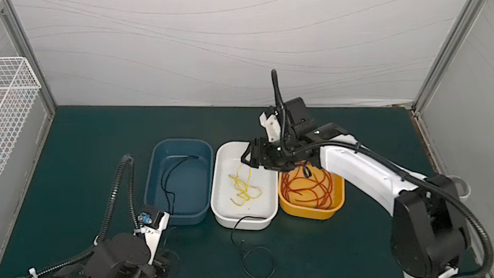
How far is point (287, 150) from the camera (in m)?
0.735
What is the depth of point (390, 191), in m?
0.557
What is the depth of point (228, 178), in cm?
105.8
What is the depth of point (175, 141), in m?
1.058
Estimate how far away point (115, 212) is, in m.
0.487
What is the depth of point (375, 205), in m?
0.592
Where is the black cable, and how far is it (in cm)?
(190, 155), 110.0 cm
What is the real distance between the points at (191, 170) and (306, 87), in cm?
45.3
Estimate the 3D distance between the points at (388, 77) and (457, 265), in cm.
75.6
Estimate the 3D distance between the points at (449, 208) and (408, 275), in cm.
11.3
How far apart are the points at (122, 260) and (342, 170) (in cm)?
38.2
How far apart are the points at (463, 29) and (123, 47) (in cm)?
92.6
